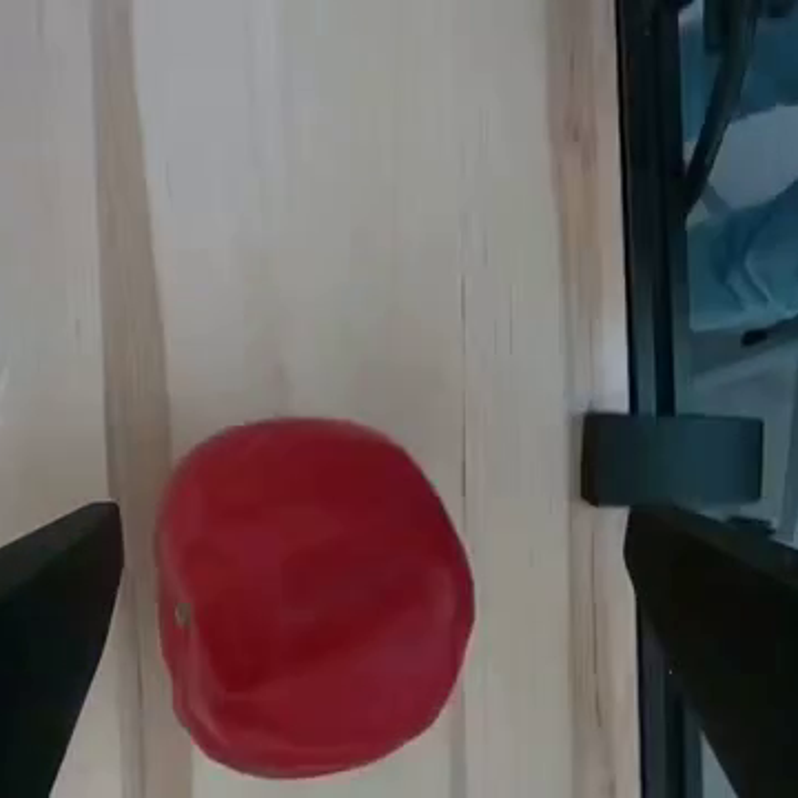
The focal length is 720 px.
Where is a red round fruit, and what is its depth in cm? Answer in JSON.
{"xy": [311, 557], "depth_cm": 12.1}
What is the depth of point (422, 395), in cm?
18.3
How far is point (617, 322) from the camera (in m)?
0.20
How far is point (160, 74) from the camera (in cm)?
16.5
